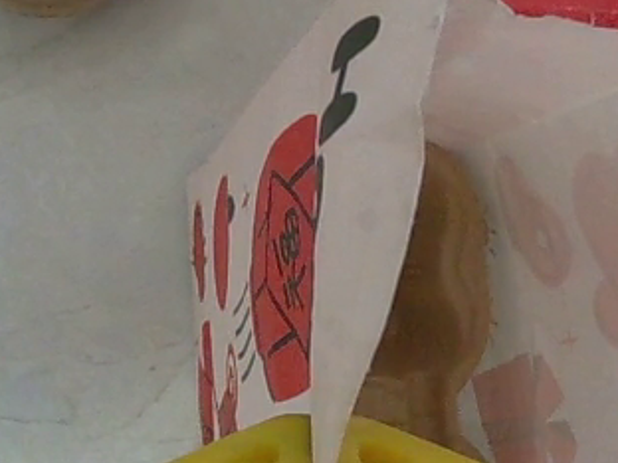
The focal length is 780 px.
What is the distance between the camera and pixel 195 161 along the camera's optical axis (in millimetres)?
325

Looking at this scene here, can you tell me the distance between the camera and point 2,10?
12.24 inches

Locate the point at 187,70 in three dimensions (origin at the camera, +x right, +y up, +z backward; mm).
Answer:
(-52, 69, -326)

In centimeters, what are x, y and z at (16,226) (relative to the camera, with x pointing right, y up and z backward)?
(-11.6, 0.2, -30.9)

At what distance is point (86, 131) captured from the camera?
31.6 cm

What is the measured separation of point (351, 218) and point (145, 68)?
258 millimetres

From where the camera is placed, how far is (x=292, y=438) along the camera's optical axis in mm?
85

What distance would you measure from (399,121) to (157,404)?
0.842 ft

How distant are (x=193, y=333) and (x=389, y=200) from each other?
0.25 meters

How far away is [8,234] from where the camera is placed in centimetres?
30.8

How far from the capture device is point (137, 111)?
0.32 metres

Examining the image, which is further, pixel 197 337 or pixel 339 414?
pixel 197 337

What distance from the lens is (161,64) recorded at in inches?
12.75

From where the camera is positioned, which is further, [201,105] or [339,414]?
[201,105]

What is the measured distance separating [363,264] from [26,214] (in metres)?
0.26

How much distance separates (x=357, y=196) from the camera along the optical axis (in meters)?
0.09
